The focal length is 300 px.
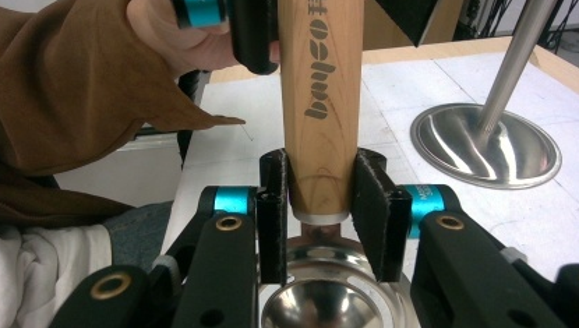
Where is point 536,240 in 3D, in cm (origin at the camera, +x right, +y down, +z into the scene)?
(20.2, 6.3, 24.7)

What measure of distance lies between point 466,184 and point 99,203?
451 millimetres

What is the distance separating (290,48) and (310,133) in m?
0.022

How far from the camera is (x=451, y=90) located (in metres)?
0.426

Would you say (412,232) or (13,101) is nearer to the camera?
(412,232)

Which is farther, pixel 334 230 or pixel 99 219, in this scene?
pixel 99 219

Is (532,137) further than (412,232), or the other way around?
(532,137)

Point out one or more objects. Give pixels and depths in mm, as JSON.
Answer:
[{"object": "shiny bowl", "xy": [321, 303], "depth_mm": 92}]

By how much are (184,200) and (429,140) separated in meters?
0.272

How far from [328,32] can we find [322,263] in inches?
2.52

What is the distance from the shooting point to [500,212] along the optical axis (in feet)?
0.881

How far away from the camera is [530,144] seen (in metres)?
0.318

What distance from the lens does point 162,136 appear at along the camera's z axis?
4.945ft

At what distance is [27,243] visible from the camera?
0.350 metres

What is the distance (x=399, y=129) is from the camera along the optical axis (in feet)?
1.206

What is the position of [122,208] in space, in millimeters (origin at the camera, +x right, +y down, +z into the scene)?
(-251, 67, 452)

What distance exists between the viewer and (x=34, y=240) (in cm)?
35.5

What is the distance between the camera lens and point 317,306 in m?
0.092
